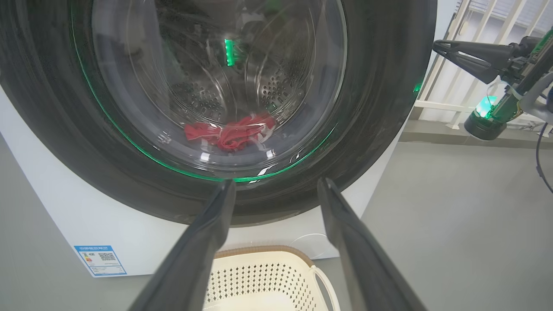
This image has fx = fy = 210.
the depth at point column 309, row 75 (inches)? 12.4in.
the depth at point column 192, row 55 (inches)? 11.8in.
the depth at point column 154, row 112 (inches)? 12.3in.
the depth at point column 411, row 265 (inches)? 21.8in.
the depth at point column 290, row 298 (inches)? 17.3in.
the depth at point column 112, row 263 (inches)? 15.8in.
